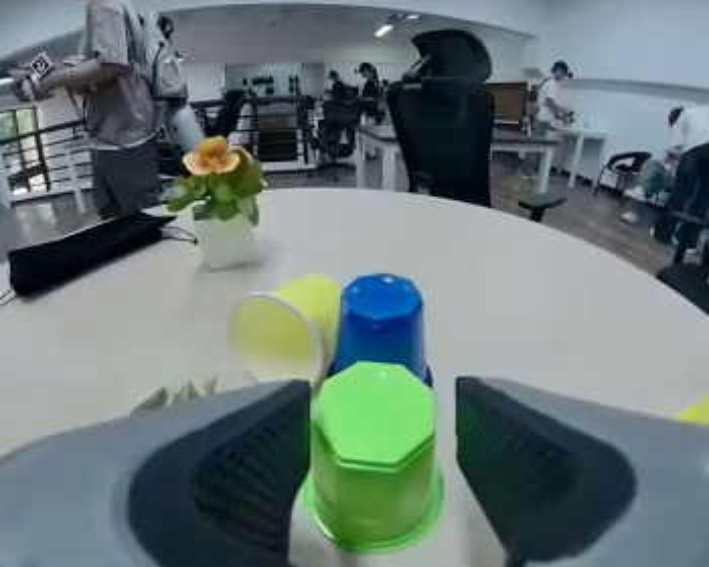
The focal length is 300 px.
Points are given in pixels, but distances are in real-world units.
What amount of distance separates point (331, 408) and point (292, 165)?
4.11 metres

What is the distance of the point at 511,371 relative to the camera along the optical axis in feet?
0.72

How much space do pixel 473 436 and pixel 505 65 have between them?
5.54 m

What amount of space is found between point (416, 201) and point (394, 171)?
1.03m

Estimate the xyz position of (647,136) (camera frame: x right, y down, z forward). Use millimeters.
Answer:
(3252, -1522, 2248)

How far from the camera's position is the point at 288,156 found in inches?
160.09

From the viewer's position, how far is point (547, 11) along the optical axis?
277.5 cm

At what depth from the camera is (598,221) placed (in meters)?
2.41

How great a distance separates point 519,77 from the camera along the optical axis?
3.85 meters

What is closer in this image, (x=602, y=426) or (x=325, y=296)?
(x=602, y=426)

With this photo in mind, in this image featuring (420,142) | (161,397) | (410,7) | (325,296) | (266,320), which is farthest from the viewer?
(410,7)

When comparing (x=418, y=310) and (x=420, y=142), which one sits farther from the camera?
(x=420, y=142)

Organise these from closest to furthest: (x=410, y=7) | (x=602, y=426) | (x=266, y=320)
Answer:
(x=602, y=426) → (x=266, y=320) → (x=410, y=7)

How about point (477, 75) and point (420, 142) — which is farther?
point (420, 142)

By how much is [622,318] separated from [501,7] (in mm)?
4929

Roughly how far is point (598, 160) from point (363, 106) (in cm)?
308.9

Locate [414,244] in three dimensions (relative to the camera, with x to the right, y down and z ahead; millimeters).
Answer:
(82, -54, 410)

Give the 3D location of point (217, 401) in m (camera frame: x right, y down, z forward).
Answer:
(-0.034, 0.030, 0.072)

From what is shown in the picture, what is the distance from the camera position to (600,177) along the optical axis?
9.550 ft

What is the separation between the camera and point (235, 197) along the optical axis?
0.980 ft

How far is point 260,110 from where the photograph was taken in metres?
3.81

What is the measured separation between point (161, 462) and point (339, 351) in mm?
145

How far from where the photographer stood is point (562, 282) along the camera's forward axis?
0.32m
